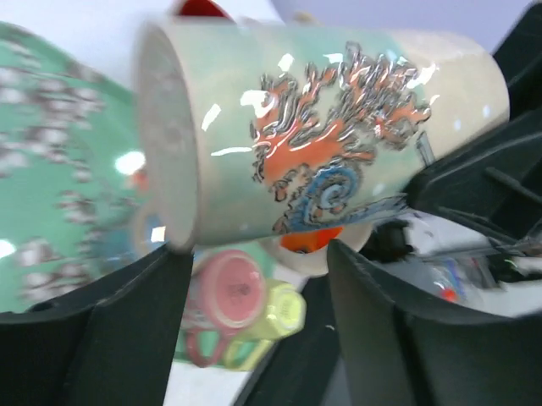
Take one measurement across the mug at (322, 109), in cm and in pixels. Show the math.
Actual span: about 7.0 cm
Endpoints: (310, 26), (340, 225)
Apparent span = sqrt((340 - 310)^2 + (225 - 26)^2) = 201 px
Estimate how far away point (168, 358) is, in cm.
11.7
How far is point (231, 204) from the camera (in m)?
0.096
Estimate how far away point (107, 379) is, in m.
0.075
